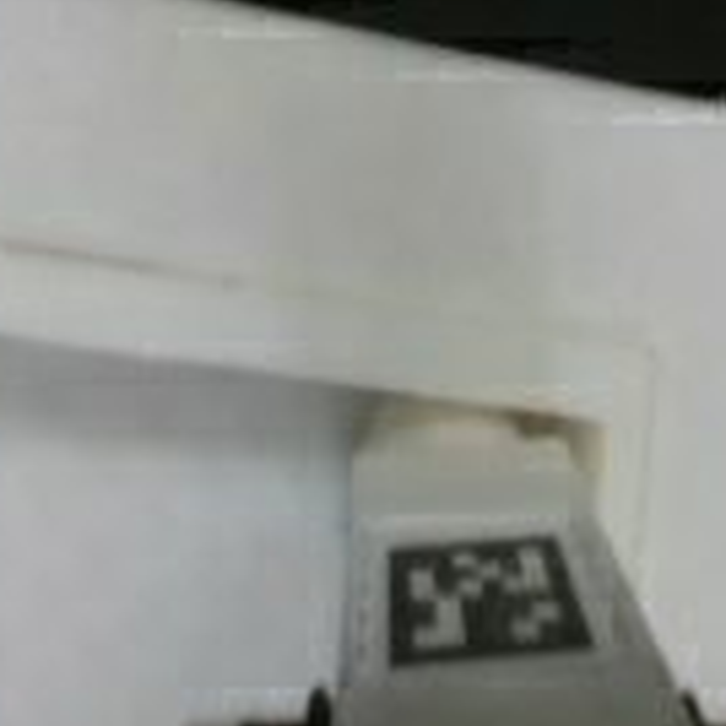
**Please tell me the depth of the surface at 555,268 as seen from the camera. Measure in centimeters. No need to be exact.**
Roughly 12cm.

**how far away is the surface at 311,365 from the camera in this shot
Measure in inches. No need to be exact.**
Maybe 5in.

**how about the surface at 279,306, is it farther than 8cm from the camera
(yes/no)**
yes

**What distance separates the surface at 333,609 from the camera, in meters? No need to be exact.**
About 0.15m.

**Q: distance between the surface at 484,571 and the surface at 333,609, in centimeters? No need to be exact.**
Looks like 7cm.

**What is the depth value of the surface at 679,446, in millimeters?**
Somewhere near 124mm.

